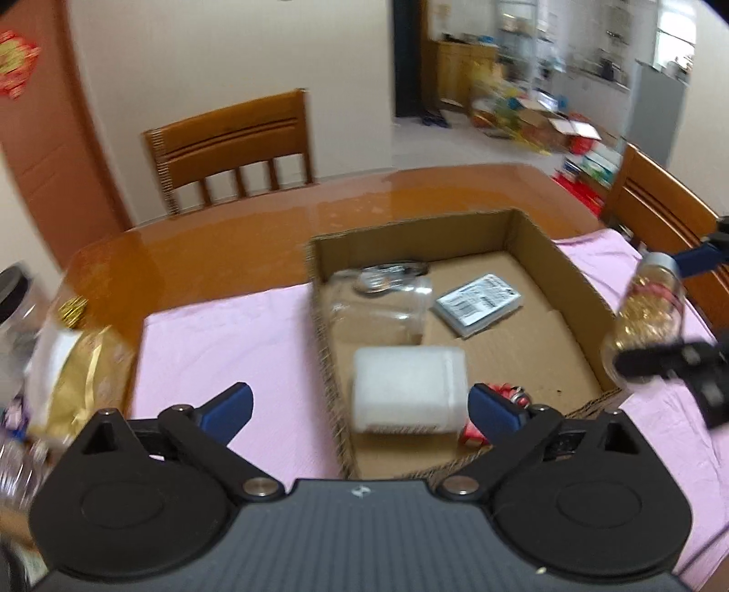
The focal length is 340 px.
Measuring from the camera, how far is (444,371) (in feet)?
0.78

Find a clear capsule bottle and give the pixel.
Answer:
[646, 310]

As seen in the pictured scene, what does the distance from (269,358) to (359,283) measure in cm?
12.2

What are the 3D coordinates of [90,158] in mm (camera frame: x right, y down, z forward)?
(-1566, -856, 1357)

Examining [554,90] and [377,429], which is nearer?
[377,429]

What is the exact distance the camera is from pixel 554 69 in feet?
9.58

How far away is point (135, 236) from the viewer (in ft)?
1.64

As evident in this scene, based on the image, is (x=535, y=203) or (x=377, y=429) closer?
(x=377, y=429)

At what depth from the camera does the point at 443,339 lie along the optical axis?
312 millimetres

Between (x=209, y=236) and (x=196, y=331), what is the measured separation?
0.19m

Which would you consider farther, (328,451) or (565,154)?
(565,154)

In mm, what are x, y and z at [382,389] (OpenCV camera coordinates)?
(15, 58, 232)

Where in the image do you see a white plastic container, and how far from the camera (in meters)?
(410, 387), 0.232 meters

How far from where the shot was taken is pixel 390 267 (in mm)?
368

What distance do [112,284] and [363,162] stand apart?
6.381ft

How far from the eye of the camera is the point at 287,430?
0.27 meters

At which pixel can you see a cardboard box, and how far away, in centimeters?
(579, 283), 28.0 centimeters

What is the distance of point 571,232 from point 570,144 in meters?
3.07

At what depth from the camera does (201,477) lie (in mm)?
58

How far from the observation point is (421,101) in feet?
11.29
